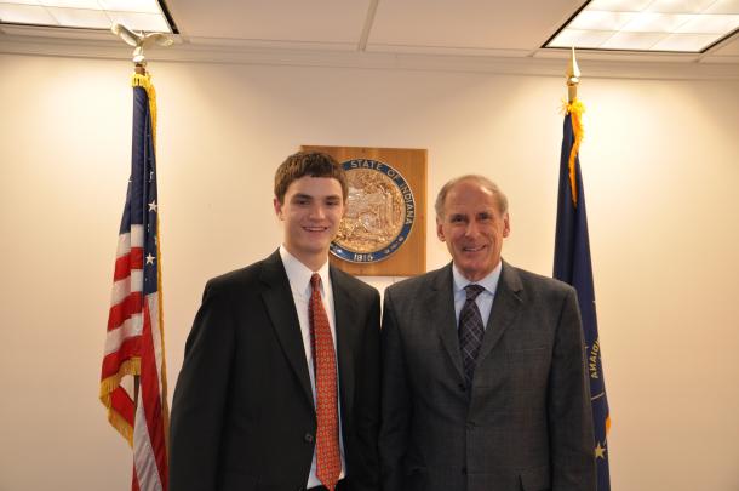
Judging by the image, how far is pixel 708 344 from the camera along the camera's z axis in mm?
3434

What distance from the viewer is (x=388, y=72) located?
3.32 m

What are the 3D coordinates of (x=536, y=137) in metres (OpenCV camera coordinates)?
(1.01, -0.65, 3.40)

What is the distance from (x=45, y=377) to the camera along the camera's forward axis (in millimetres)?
3078

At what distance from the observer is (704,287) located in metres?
3.45

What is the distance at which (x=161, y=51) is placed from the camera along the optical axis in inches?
125

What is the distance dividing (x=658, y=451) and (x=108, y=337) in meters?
3.16

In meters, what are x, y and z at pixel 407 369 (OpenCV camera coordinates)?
(0.13, 0.40, 1.83)

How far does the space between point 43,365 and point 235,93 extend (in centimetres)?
185

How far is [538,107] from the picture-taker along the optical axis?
340cm

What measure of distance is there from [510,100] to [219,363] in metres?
2.50

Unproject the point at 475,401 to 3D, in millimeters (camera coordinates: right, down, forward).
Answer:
(314, 462, 1657)

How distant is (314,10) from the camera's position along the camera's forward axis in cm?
276

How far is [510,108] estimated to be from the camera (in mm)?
3379

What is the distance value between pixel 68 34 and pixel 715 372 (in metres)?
4.24

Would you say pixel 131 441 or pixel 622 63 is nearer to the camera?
pixel 131 441

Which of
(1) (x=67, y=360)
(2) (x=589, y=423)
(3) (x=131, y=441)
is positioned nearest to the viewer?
(2) (x=589, y=423)

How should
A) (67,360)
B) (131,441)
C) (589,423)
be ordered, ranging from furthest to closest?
(67,360)
(131,441)
(589,423)

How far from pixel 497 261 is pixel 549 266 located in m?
1.67

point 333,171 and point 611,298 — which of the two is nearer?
point 333,171

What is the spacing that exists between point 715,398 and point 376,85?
280 cm

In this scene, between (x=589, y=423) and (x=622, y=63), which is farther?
(x=622, y=63)

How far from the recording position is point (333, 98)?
129 inches
